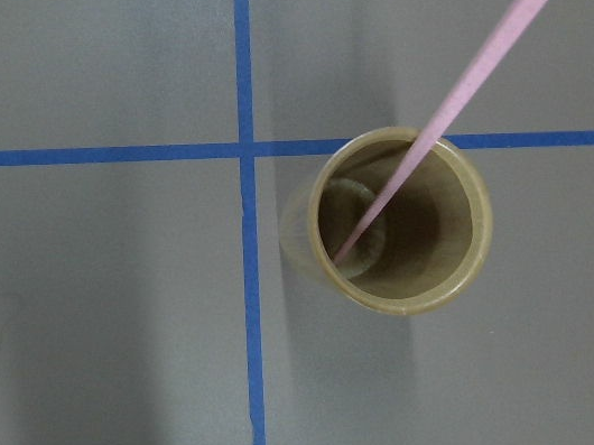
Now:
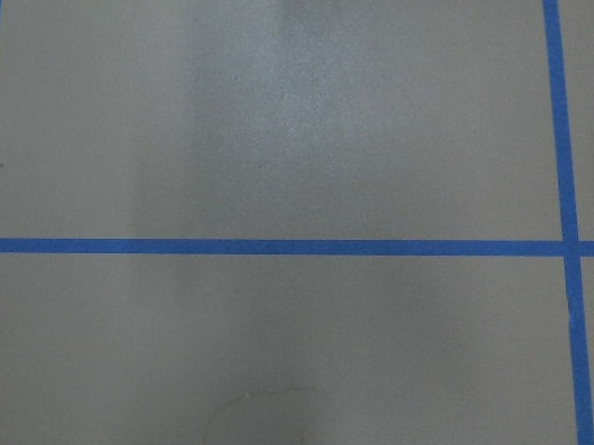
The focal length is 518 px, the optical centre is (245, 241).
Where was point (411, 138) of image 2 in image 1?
[98, 44]
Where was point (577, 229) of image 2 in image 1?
[252, 130]
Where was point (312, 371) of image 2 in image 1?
[9, 278]
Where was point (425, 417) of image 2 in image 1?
[114, 311]
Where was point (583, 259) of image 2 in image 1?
[256, 159]
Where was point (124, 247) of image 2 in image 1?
out of view
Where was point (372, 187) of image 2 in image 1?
[61, 96]
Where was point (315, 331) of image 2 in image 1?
[10, 240]
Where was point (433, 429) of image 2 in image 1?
[121, 321]
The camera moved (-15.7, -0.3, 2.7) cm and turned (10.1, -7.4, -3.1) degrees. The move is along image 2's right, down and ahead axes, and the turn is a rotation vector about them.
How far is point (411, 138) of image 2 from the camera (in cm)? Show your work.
Same point in image 1: (98, 44)
Lens distortion: small
Corrected for the turn = (98, 44) rotated by (-10.1, 7.4, 3.1) degrees = (181, 141)
Parallax in x = 181 - 411 = -230 px
Pixels from centre = 181 - 245 = -64 px
Depth = (focal length · move right - pixels from centre · move ahead) / parallax = (518 · (-15.7) - (-64) · 2.7) / (-230) = (-8132.6 - (-172.8)) / (-230) = -7959.8 / (-230) = 34.6 cm
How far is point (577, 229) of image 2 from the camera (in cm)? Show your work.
Same point in image 1: (252, 130)
Lens distortion: small
Corrected for the turn = (252, 130) rotated by (-10.1, 7.4, 3.1) degrees = (322, 225)
Parallax in x = 322 - 577 = -255 px
Pixels from centre = 322 - 245 = 77 px
Depth = (focal length · move right - pixels from centre · move ahead) / parallax = (518 · (-15.7) - 77 · 2.7) / (-255) = (-8132.6 - 207.9) / (-255) = -8340.5 / (-255) = 32.7 cm
